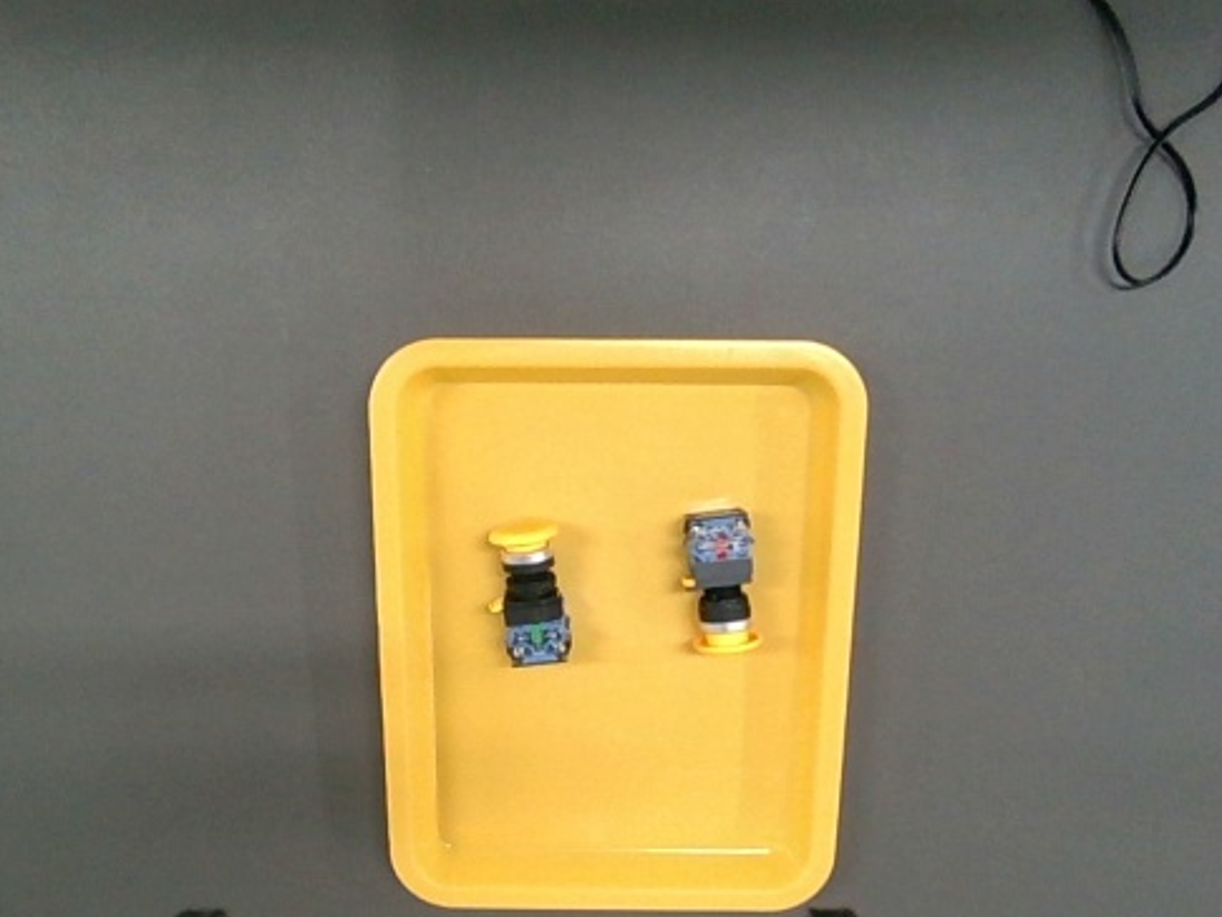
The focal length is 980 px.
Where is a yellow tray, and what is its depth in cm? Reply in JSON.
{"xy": [643, 772], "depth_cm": 60.0}
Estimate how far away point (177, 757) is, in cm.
60.7
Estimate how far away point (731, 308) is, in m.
0.535
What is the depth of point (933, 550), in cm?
56.4
